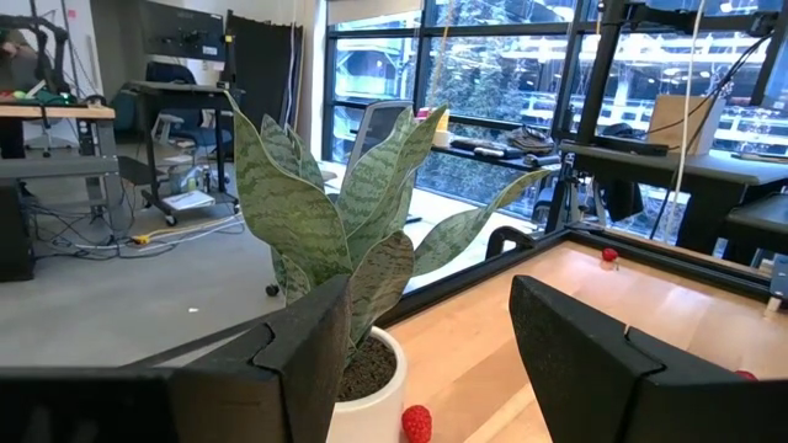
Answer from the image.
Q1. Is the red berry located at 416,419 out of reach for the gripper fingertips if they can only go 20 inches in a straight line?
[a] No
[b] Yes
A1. a

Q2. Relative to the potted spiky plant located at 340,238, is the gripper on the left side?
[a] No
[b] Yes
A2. a

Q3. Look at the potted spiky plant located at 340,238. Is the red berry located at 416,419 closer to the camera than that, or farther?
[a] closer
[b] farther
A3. b

